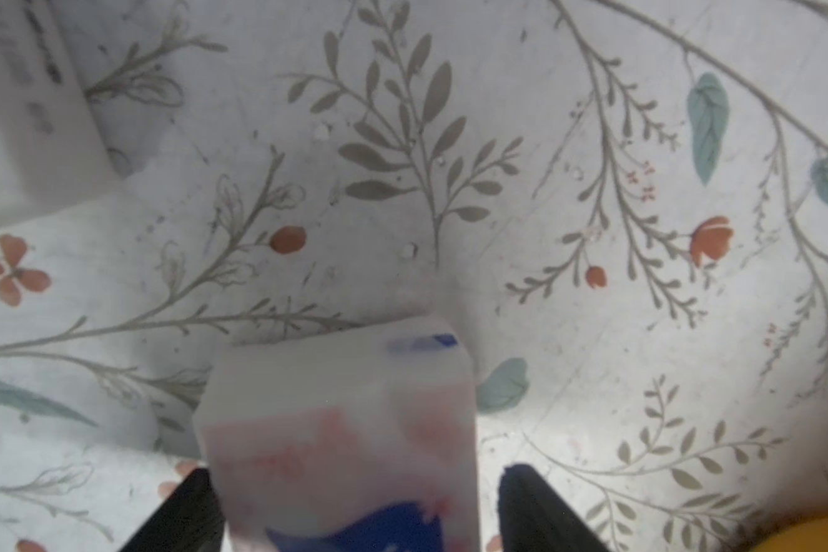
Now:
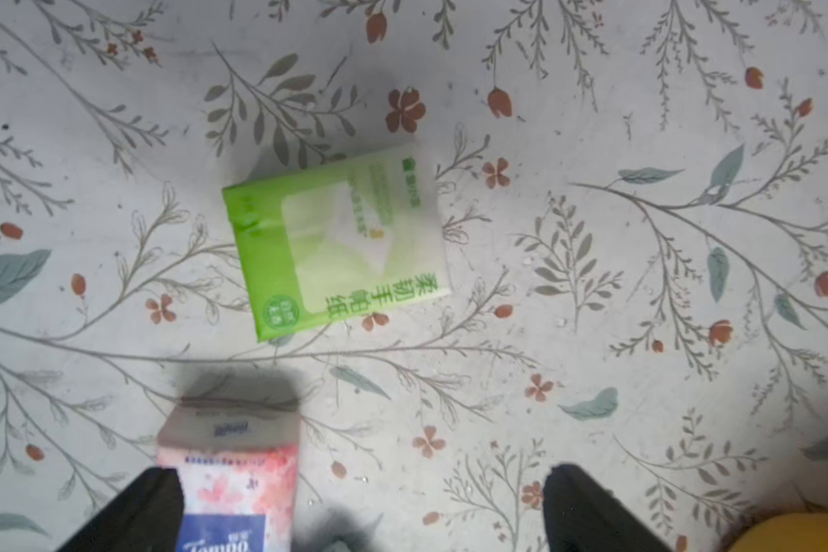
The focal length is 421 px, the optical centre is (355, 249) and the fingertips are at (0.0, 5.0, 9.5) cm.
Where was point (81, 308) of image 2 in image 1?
out of view
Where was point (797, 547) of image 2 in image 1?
out of view
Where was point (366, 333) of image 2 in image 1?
[10, 309]
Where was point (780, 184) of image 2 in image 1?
out of view
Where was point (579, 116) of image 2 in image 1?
out of view
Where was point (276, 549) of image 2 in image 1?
out of view
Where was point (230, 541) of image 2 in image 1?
out of view
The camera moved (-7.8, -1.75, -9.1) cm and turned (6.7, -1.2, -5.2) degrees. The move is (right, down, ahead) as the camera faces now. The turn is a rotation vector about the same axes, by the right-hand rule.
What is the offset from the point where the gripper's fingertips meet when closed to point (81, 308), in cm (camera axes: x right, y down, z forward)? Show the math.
Same point in image 1: out of view, so can't triangulate
Depth by eye: about 17.1 cm
Right of the camera: about -11.2 cm
Down from the camera: about 2.2 cm
From the fingertips = (right, down, depth) - fingertips = (-11.2, 2.2, 17.1) - (0.0, 5.0, 9.5) = (-11.2, -2.8, 7.6) cm
Would closing now pinch that exact spot? no
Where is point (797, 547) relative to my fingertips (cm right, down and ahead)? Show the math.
Same point in image 1: out of view, so can't triangulate
Depth by eye: about 18.7 cm
Right of the camera: about 19.8 cm
Down from the camera: about 12.5 cm
From the fingertips = (right, down, depth) - fingertips = (19.8, 12.5, 18.7) - (0.0, 5.0, 9.5) = (19.8, 7.5, 9.2) cm
Would closing now pinch that exact spot? no
